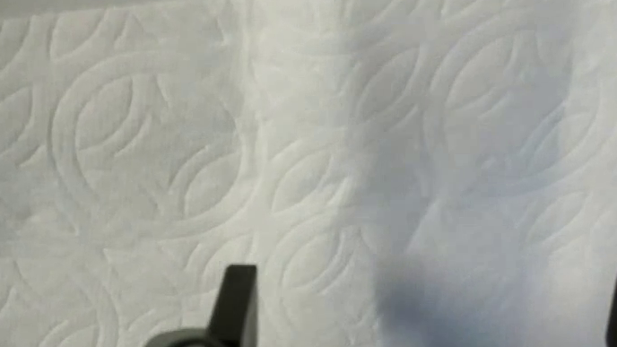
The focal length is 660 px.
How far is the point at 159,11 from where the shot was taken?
17.7 cm

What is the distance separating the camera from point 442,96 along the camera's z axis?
18.8cm

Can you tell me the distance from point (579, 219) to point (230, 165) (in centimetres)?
11.0

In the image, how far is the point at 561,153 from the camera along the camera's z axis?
0.650 ft

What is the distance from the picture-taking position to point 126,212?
0.641ft

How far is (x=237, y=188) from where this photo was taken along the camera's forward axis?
19.5 cm

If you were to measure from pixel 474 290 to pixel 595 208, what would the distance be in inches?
1.79

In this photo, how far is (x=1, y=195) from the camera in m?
0.190

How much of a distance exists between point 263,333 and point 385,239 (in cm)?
5.1

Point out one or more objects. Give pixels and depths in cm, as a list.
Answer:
- towel (153, 164): 19.0 cm

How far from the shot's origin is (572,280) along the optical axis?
216 millimetres

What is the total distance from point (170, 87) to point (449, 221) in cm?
9.3

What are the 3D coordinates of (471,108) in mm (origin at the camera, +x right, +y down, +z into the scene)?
(47, -18, 190)

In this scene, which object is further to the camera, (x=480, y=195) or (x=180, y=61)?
(x=480, y=195)

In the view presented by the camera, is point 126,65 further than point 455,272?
No

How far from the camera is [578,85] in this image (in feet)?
0.624

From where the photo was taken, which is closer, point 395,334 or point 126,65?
point 126,65

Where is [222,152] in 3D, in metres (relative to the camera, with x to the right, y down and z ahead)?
(-0.025, -0.006, 0.192)
